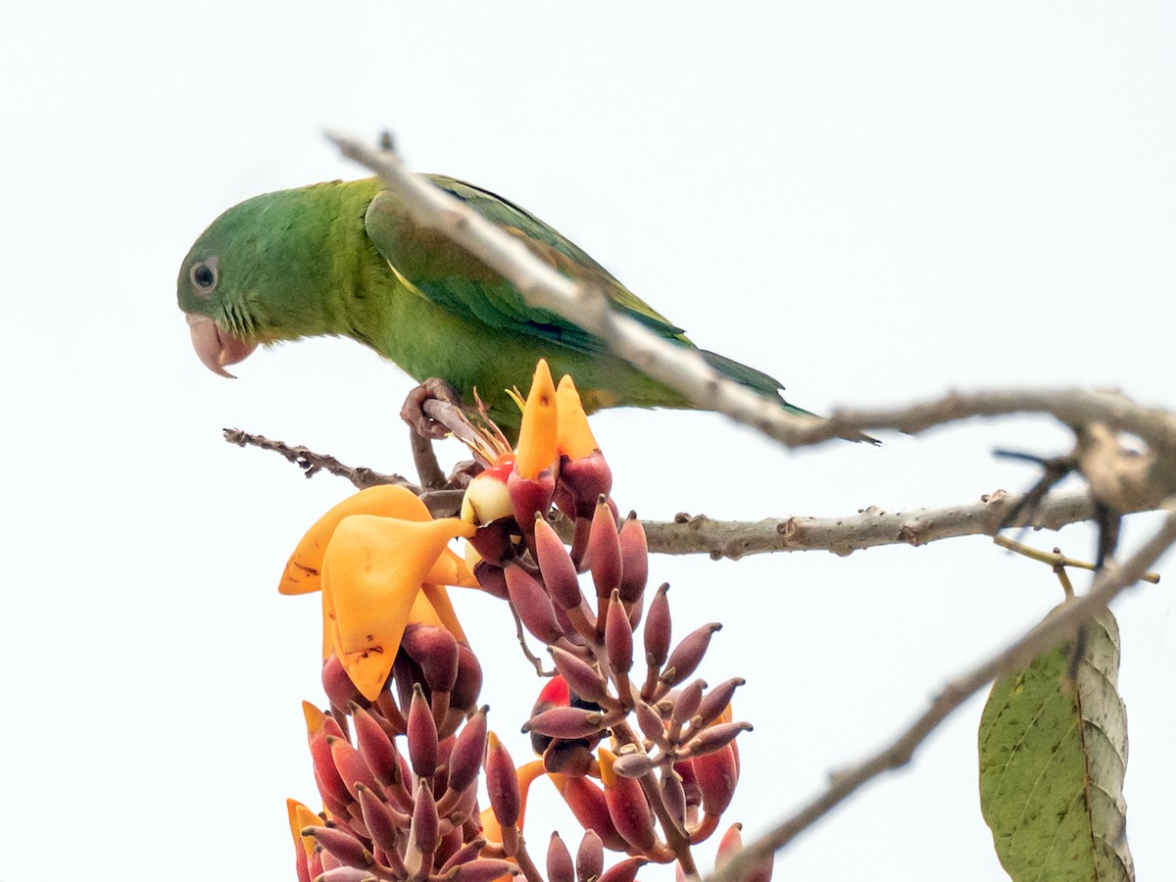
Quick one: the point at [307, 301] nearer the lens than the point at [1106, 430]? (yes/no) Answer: No.
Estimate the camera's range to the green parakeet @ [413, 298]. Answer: Roughly 44cm.
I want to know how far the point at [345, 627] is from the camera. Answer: Roughly 26cm.
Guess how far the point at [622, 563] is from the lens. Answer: Roughly 26cm.
